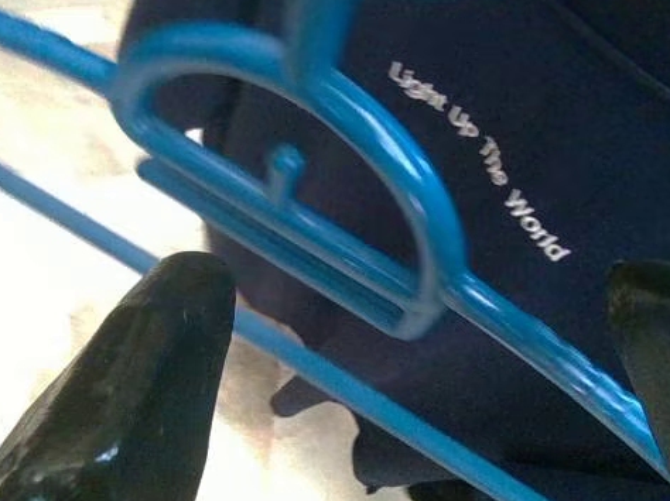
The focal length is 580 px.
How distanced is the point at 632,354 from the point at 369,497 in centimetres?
75.5

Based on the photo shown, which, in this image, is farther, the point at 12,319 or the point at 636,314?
the point at 12,319

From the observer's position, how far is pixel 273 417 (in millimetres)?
782

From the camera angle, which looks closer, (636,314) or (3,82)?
(636,314)

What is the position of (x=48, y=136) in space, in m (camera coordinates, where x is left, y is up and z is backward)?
(0.408, 0.164, -0.840)

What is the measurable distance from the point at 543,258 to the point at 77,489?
22.7 centimetres

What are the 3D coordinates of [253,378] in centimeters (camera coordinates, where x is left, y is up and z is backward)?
(10.8, -17.3, -79.3)

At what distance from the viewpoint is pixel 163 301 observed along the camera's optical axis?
78 millimetres

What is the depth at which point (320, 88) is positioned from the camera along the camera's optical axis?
0.336ft

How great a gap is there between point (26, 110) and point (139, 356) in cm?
90.6

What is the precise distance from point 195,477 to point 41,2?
3.297ft

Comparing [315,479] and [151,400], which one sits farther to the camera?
[315,479]

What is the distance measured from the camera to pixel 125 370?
6.7 cm

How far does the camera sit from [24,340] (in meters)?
0.739

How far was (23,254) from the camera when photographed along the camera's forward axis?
77.6 centimetres

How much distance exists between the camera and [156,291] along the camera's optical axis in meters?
0.081

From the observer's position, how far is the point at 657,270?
0.088 meters

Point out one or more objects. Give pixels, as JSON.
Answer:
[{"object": "blue hanger", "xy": [338, 151]}]
